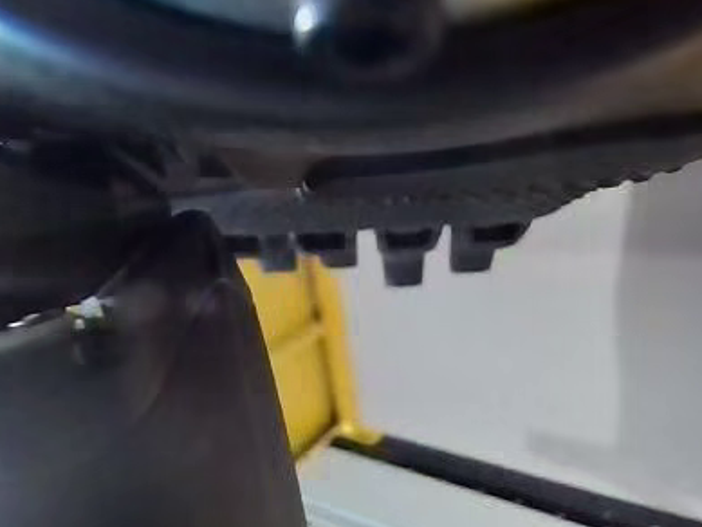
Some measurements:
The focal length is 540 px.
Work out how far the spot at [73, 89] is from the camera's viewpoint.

~0.054 m.

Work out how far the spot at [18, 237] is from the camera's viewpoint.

~0.063 m.

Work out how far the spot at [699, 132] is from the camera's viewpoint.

~0.073 m.

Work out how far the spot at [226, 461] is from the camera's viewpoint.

~0.063 m.

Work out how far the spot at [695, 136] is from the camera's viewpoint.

~0.073 m.

